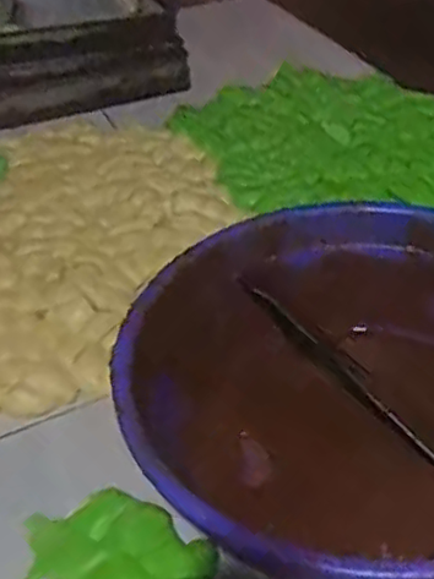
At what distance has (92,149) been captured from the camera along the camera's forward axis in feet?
3.948

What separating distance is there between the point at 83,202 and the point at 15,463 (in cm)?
39.3

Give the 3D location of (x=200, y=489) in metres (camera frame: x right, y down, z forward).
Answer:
(-0.014, 0.180, 0.672)

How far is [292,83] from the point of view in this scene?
4.428 feet

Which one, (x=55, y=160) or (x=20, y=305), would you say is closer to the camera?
(x=20, y=305)

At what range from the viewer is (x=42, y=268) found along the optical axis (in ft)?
3.117

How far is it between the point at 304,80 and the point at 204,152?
0.315m

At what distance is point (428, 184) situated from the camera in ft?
3.530

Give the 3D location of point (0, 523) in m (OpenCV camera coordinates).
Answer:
(-0.247, 0.269, 0.873)

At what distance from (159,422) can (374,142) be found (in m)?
0.655

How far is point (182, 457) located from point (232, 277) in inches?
7.52

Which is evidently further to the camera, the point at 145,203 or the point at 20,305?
the point at 145,203

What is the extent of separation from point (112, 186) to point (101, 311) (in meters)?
0.281

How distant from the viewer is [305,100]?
1.279 metres

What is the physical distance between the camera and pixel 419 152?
1140 millimetres

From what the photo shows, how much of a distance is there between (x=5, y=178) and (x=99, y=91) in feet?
0.964

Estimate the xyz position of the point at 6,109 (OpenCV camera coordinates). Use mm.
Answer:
(-342, -293, 1295)

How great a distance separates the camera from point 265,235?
0.777m

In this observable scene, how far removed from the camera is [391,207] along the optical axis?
77.7 cm

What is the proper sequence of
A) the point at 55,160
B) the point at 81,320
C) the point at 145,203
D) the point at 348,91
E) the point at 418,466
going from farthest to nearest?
the point at 348,91 → the point at 55,160 → the point at 145,203 → the point at 81,320 → the point at 418,466

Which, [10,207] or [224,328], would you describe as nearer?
[224,328]

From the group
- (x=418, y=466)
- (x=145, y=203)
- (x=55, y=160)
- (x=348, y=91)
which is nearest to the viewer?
(x=418, y=466)

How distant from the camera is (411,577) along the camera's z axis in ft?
1.538
